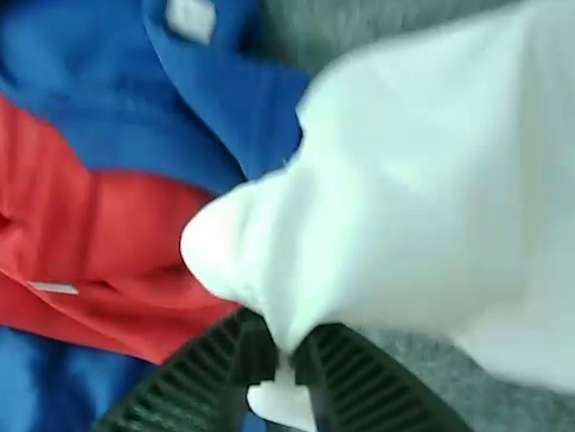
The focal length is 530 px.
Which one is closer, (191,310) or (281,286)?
(281,286)

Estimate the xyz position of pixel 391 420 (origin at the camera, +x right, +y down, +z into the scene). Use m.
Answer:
(0.018, 0.034, 0.089)

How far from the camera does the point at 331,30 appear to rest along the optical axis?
0.226 m

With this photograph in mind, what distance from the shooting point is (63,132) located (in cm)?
18.4

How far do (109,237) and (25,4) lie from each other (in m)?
0.083

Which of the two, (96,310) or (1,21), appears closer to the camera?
(1,21)

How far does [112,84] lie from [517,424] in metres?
0.200

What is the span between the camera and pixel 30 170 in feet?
0.628

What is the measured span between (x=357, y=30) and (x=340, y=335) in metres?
0.150

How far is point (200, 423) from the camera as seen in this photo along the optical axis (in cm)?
8.9

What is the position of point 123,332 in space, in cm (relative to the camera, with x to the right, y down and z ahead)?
(-6.3, 4.5, 20.9)

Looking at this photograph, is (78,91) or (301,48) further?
(301,48)

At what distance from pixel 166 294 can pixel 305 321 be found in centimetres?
9.6

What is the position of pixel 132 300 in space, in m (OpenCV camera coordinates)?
(-0.060, 0.033, 0.209)

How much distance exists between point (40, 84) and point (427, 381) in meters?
0.182

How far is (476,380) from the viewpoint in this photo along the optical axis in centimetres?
21.5

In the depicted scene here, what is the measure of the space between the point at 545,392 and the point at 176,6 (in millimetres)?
202

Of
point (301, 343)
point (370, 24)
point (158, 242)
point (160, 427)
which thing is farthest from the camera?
point (370, 24)

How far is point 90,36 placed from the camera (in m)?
0.185

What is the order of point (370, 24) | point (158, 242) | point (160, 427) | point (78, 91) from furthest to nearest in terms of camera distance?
point (370, 24) → point (158, 242) → point (78, 91) → point (160, 427)

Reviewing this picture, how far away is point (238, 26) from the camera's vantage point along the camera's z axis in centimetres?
20.3

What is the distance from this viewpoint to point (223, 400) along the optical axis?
9.6 centimetres

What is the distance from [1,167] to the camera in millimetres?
194
